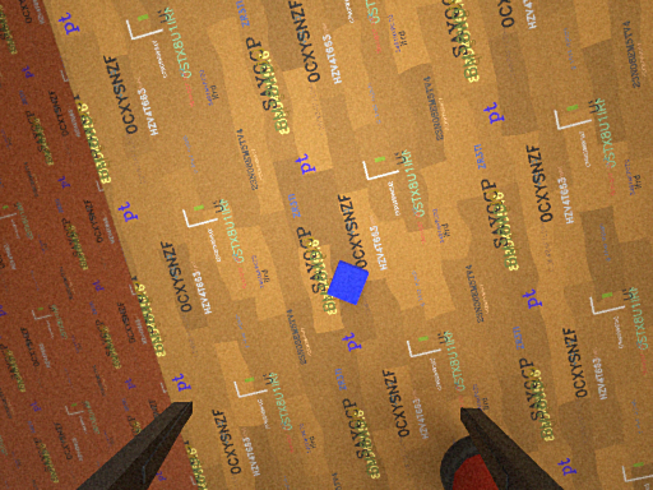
Should you shift left or right to be lined up with the block located at <347, 282>?
Answer: right
What's the spacing between the jaw tips and the spot at pixel <290, 340> (m)? Digits only.
Answer: 0.252
left/right distance from the fingertips to the spot at pixel <105, 91>
(in m)
Answer: left: 0.228
Along the gripper frame's vertical axis, how far is the block located at <347, 282> from where the gripper points (m)?
Answer: up: 0.004
Where along the depth axis is the block located at <347, 282>, counting from the camera (m)? Digits only.
Answer: 0.355
What left-right shift would put the TCP in line with the spot at pixel <644, 322> (m)?
Answer: right: 0.330
How far in front of the tool tip does the spot at pixel <644, 322> sit along the gripper's pointing direction, ignoring sideways offset (m)? Digits only.
Answer: 0.232
